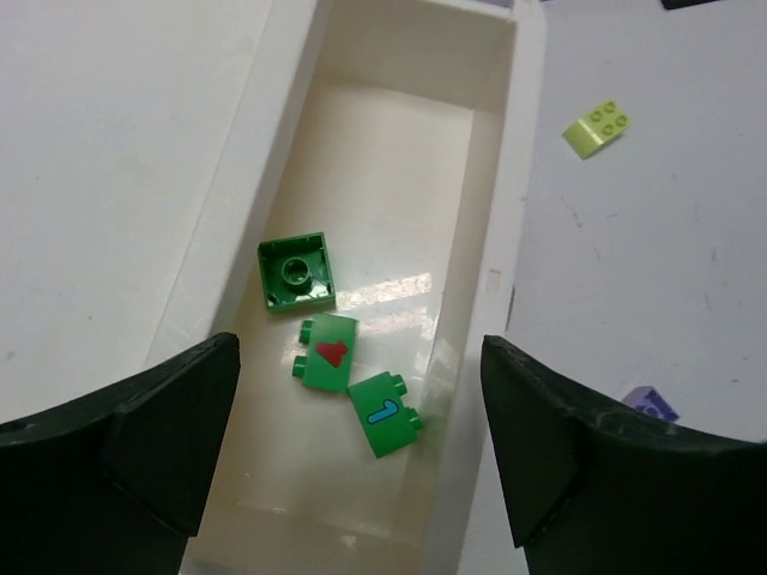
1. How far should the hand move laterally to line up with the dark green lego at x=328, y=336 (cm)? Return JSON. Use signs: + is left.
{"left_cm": 1.5}
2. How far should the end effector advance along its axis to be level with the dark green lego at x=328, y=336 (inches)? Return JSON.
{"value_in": 1.4}
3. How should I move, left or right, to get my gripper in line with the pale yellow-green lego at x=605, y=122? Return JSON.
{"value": "right"}
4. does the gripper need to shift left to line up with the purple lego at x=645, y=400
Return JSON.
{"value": false}
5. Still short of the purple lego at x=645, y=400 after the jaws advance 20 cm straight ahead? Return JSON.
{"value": false}
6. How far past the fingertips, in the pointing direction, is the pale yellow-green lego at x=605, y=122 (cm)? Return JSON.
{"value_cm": 30.7}
